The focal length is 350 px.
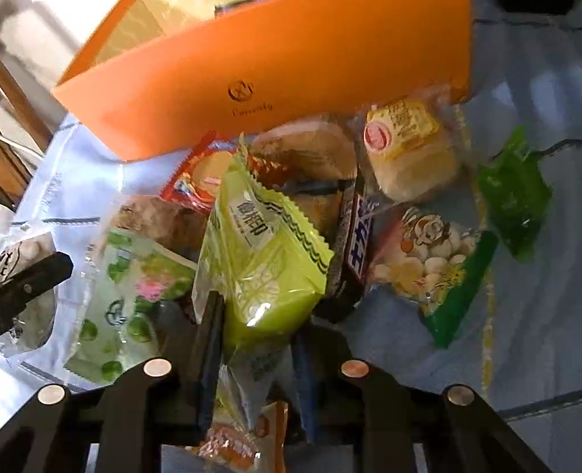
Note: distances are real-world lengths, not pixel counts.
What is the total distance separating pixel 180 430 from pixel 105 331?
0.159m

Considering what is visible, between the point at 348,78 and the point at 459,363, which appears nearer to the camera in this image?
the point at 459,363

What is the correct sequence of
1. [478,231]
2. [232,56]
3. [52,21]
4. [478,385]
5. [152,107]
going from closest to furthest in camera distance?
1. [478,385]
2. [478,231]
3. [232,56]
4. [152,107]
5. [52,21]

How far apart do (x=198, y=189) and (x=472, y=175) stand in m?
0.179

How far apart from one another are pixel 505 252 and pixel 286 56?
190 millimetres

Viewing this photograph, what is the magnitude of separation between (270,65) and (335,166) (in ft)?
0.276

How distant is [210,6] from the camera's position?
1.198ft

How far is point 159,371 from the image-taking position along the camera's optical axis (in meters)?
0.076

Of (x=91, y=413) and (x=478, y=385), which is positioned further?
(x=478, y=385)

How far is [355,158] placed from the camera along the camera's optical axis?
0.744 feet

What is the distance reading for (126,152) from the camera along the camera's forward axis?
0.312 metres

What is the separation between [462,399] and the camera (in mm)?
68

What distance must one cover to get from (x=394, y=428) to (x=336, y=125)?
8.36 inches

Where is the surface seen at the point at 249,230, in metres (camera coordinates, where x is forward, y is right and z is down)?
(0.117, -0.014, -0.002)

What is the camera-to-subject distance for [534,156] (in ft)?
0.564

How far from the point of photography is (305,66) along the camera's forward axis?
0.223 metres

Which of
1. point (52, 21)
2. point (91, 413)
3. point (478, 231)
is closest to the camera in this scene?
point (91, 413)

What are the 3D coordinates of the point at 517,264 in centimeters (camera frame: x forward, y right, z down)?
(18.0, 13.6, 1.9)

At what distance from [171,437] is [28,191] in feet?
1.587

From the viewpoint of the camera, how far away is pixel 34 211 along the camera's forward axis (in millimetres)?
365

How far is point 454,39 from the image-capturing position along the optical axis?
192mm

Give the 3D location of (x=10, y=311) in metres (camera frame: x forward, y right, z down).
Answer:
(0.134, -0.140, 0.041)

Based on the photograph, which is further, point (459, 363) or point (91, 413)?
point (459, 363)
